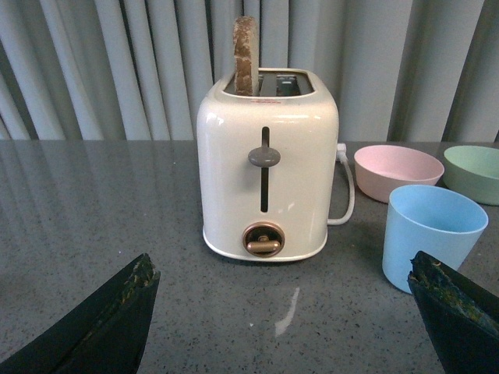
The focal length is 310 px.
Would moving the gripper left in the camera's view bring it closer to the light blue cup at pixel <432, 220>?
no
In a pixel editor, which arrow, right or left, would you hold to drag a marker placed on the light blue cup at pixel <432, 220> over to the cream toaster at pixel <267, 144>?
left
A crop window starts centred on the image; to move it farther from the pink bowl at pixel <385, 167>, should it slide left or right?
left
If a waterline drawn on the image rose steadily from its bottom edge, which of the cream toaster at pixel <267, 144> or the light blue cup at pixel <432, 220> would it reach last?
the cream toaster
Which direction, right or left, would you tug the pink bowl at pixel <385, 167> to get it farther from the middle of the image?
right
